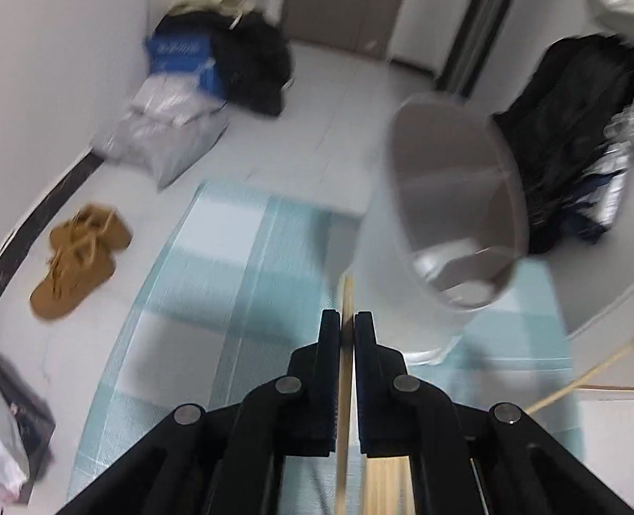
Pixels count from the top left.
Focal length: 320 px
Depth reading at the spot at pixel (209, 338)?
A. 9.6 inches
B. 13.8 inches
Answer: A. 9.6 inches
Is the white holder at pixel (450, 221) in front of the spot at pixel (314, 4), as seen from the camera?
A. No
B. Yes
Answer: B. Yes
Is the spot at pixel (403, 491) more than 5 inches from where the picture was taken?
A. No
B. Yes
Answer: B. Yes
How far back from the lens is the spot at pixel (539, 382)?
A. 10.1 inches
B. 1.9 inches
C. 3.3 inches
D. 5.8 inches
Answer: A. 10.1 inches
